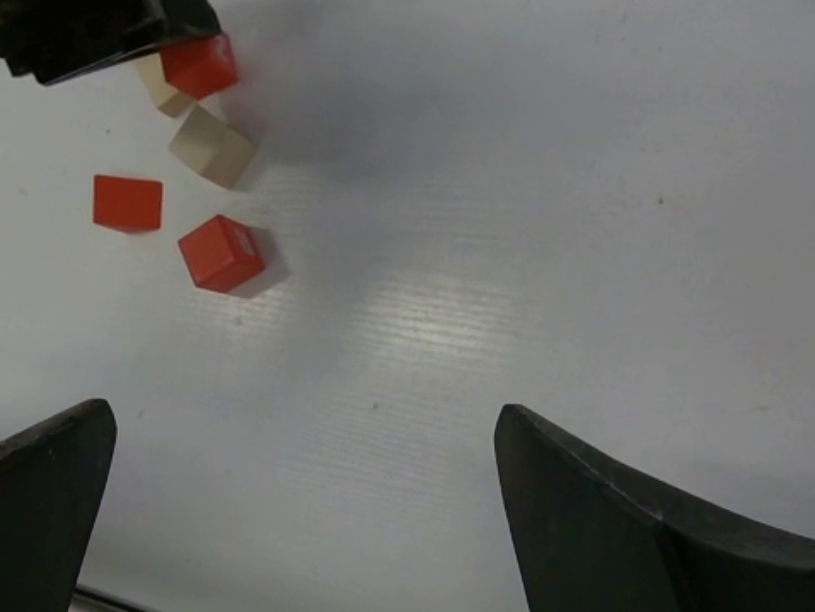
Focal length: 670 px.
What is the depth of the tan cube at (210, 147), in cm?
35.3
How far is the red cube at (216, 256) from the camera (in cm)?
36.3
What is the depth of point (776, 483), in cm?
26.9
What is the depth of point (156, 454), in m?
0.388
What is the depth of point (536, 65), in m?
0.318
